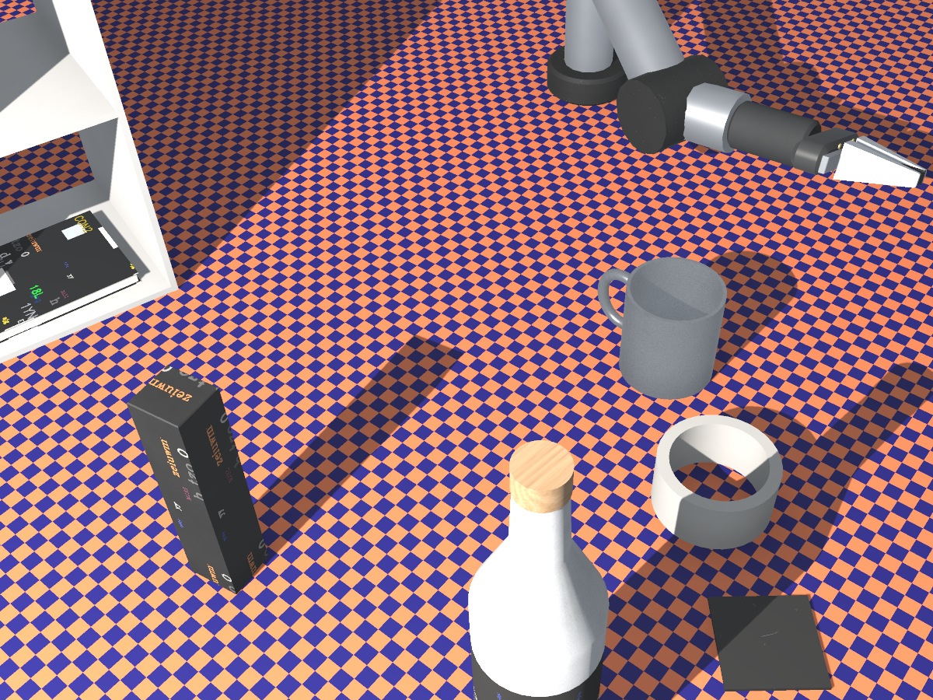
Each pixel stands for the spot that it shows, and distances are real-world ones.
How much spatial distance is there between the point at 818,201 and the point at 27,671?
0.86 m

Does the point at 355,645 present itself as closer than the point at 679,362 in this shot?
Yes

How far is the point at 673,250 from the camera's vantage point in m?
1.06

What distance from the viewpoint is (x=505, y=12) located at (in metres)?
1.43

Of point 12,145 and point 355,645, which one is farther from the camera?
point 12,145

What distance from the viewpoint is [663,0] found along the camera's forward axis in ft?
4.71

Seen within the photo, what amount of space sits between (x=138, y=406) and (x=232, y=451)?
3.03 inches

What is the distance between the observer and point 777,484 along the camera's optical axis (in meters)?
0.79

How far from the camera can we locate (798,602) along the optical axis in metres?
0.77

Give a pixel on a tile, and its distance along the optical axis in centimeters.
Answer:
(767, 643), 74.4 centimeters

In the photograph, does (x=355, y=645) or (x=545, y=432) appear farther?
(x=545, y=432)

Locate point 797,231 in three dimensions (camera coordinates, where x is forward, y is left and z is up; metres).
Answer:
(1.073, -0.338, 0.121)

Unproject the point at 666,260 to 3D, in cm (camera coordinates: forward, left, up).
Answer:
(90.8, -17.3, 7.8)

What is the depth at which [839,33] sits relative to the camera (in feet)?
4.44

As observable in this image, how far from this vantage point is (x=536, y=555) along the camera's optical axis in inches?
20.12

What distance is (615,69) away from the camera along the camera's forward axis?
1.24 meters

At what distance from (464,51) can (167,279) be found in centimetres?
53.6

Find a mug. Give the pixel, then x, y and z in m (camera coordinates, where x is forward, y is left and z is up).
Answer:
[662, 343], at (0.870, -0.163, 0.005)

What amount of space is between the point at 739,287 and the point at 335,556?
47.3 cm
